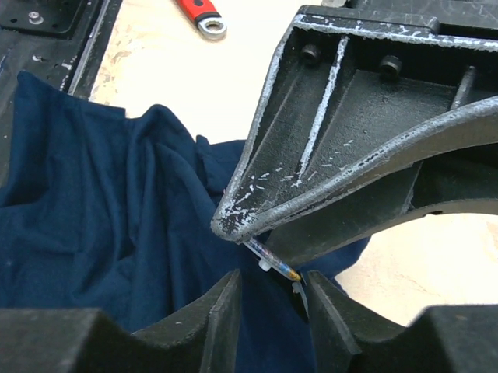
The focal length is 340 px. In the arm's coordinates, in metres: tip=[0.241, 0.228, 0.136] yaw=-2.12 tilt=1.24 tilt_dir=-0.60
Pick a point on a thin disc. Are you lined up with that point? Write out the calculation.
Thin disc: at (274, 263)
Going straight down, the gripper lands at: (250, 316)
Gap right in the picture ≈ 0.002 m
Gap up in the picture ≈ 0.007 m
Picture right, in the arm's axes = (cos(yaw), sin(yaw)) = (cos(-2.12), sin(-2.12)) = (-0.522, -0.853)
Picture up, in the arm's axes = (-sin(yaw), cos(yaw)) = (0.853, -0.522)
Move = gap right × picture right + gap up × picture up = 0.002 × (-0.522, -0.853) + 0.007 × (0.853, -0.522) = (0.005, -0.005) m
Target = tip + move = (0.241, 0.228) + (0.005, -0.005) = (0.246, 0.223) m
Distance to move = √(0.005² + (-0.005)²) = 0.007 m
Lined up (within 0.02 m)? 0.007 < 0.02, so yes
